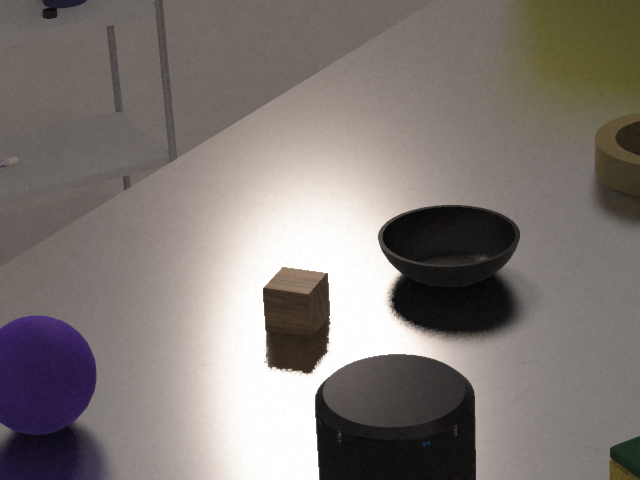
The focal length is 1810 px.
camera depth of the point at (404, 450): 0.805 metres
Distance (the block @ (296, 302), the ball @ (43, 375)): 0.181 metres
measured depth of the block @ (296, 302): 1.099 metres
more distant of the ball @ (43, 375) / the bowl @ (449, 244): the bowl
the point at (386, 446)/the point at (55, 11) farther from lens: the point at (55, 11)
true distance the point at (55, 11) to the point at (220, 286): 1.448 metres
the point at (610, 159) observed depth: 1.276 metres
